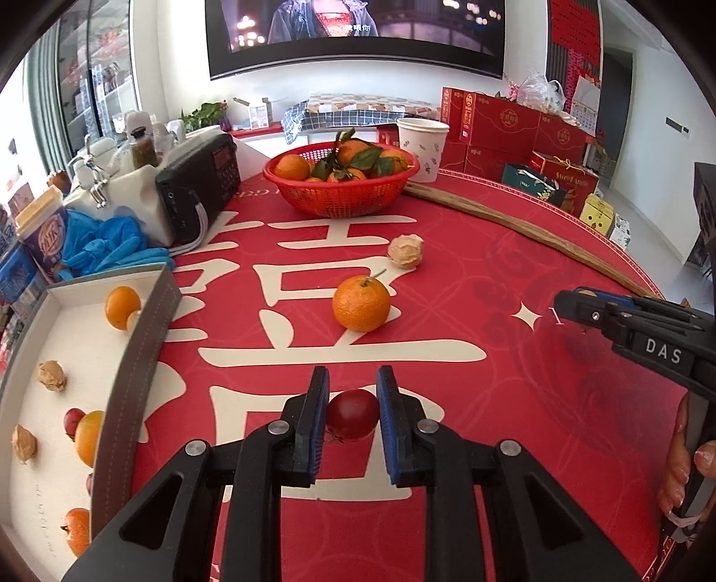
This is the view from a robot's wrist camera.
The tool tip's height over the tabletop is 2.0cm.
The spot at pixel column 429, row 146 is 5.6cm above the tabletop.
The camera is 13.9cm above the tabletop.
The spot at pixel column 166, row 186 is 7.4cm above the tabletop.
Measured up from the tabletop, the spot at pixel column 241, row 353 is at 0.0cm.
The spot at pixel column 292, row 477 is 6.2cm above the tabletop.
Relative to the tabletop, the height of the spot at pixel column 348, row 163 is 5.6cm.
